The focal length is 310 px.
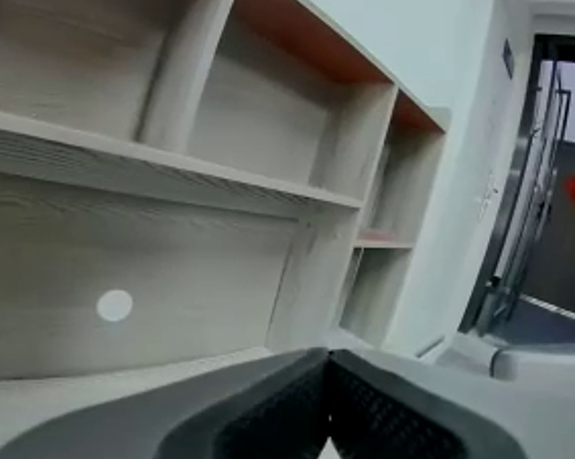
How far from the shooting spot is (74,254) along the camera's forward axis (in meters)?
0.358

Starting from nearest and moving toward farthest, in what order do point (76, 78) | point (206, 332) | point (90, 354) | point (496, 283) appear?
point (76, 78)
point (90, 354)
point (206, 332)
point (496, 283)

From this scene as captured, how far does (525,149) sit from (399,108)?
209.1 centimetres

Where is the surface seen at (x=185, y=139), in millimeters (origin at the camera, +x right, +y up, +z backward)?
(-96, 83, -276)

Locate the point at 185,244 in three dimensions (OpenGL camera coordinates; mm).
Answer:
(-152, -24, -456)

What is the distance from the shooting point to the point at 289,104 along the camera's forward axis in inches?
19.56

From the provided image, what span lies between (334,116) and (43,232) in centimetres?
48.5

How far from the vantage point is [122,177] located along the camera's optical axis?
0.359 metres

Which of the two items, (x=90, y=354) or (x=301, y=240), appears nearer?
(x=90, y=354)

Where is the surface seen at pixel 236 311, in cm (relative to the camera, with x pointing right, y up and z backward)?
(-9.4, -15.0, -55.8)

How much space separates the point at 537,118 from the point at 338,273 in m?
2.531

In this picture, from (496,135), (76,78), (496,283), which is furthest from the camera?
(496,283)

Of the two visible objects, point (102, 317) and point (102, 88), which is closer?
point (102, 88)

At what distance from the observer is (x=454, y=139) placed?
0.983 metres

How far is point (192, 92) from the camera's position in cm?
26.5

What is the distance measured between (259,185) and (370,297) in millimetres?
528

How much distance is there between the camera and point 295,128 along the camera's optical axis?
0.521 meters

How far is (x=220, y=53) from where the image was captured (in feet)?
1.291

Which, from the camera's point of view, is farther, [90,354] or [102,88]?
[90,354]

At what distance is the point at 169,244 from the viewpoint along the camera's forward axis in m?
0.441

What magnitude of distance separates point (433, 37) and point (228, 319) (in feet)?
2.970

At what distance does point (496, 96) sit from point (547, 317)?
2389 millimetres

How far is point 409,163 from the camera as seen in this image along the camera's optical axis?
69.2 centimetres
